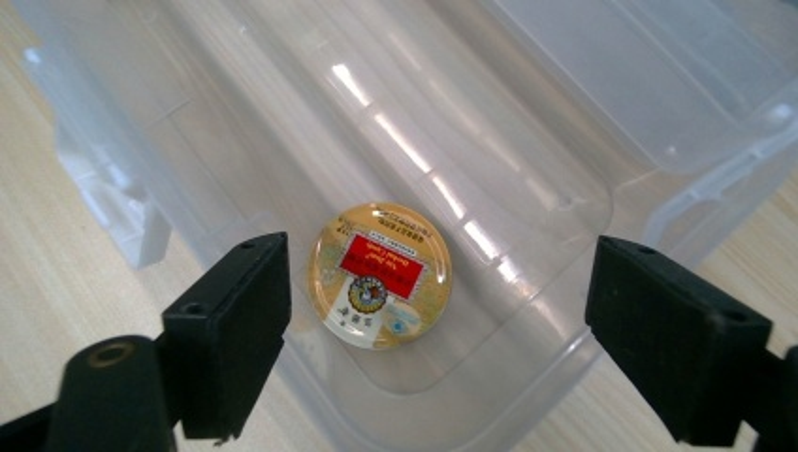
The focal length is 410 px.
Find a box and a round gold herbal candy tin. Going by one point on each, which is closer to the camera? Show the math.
Box: at (563, 121), depth ≈ 24.5 cm
Round gold herbal candy tin: at (381, 260), depth ≈ 20.2 cm
Compare the depths: 20.2 < 24.5
Closer to the camera: round gold herbal candy tin
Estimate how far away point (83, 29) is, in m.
0.247
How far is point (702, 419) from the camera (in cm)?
6.6
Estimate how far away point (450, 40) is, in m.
0.254
